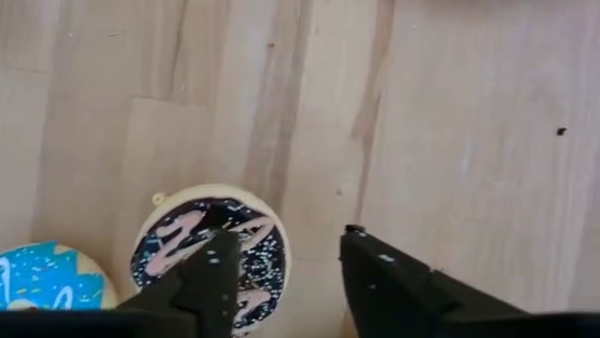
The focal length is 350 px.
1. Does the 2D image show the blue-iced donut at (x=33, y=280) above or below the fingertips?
below
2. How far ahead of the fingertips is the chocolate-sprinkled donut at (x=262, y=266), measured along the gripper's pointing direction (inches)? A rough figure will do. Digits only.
2
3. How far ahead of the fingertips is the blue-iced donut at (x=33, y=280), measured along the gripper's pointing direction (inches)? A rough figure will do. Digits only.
2
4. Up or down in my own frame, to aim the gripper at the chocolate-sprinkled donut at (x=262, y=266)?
down
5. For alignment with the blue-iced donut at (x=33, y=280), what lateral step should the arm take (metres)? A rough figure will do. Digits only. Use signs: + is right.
-0.12
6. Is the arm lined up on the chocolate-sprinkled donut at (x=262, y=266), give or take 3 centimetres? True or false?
false
